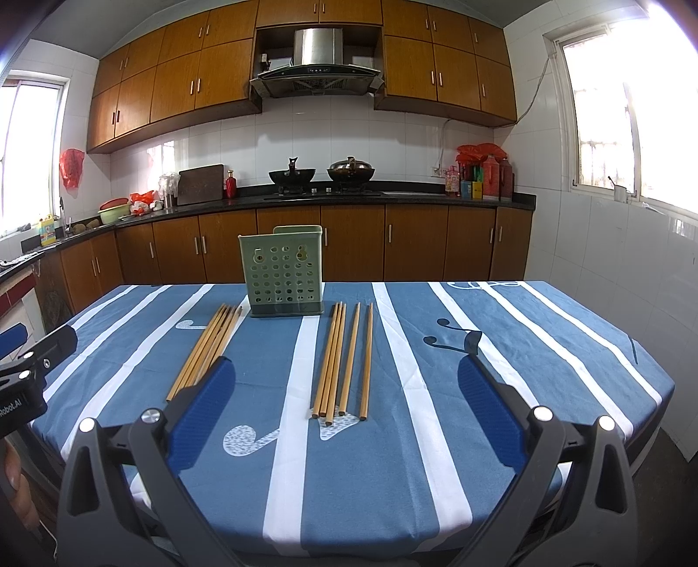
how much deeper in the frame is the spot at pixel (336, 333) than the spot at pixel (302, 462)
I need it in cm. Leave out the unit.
19.8

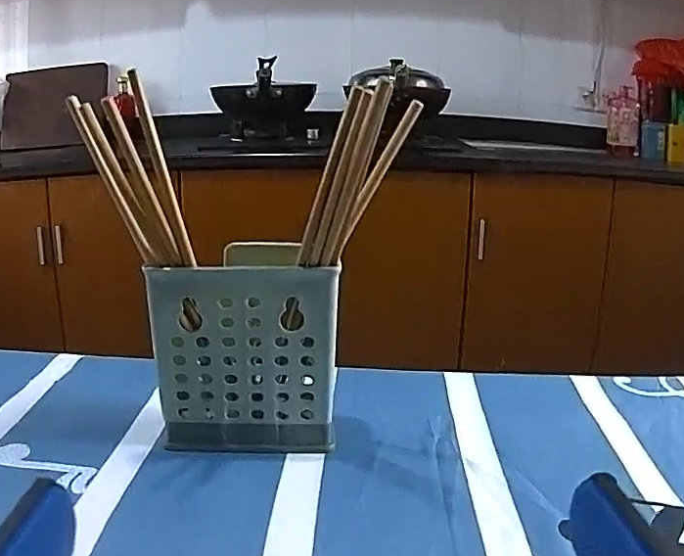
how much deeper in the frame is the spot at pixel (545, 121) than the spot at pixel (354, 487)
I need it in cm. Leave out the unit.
165.7

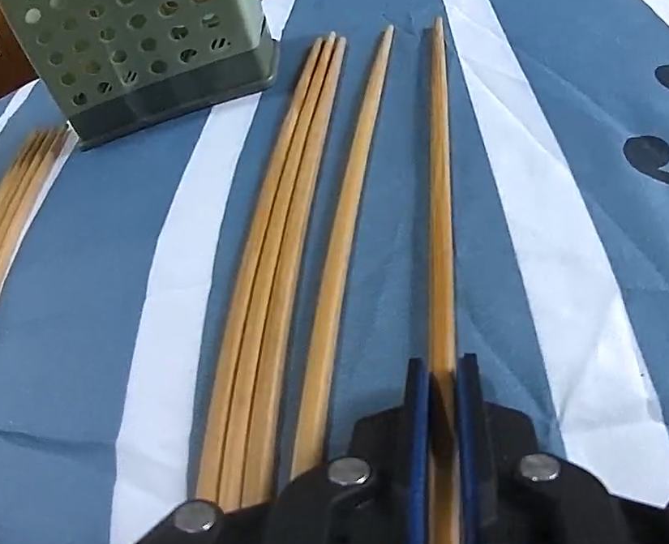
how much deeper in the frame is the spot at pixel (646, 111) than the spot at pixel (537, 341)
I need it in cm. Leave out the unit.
4.4

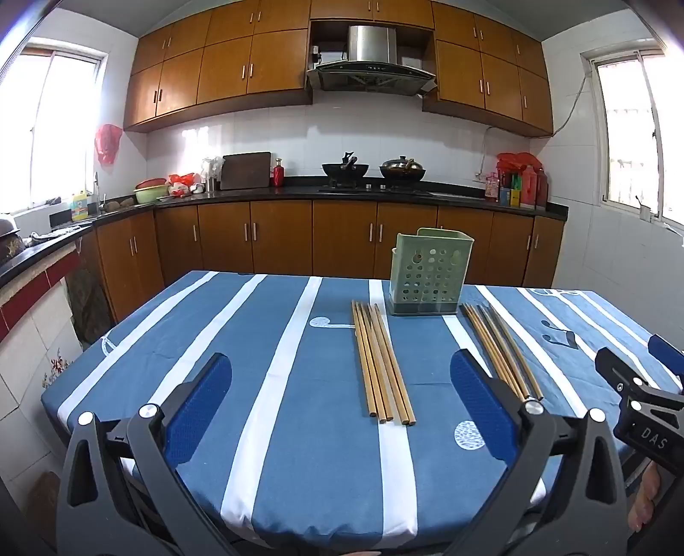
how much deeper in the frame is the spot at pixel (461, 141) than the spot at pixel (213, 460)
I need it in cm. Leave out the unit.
166.9

